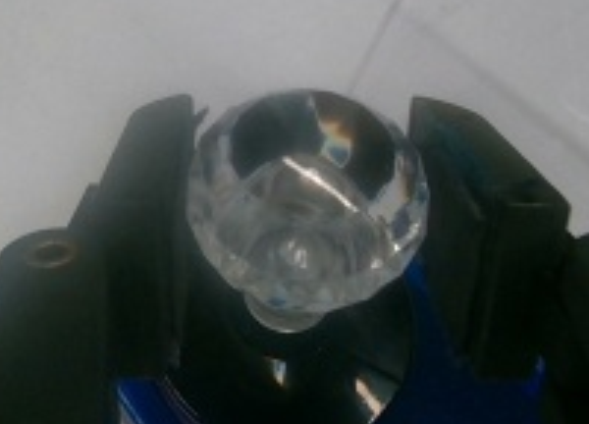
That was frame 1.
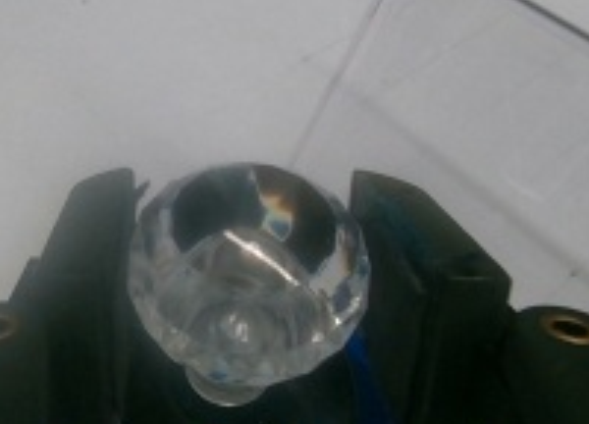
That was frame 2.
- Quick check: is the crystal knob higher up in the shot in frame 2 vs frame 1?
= no
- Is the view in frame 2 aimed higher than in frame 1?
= yes
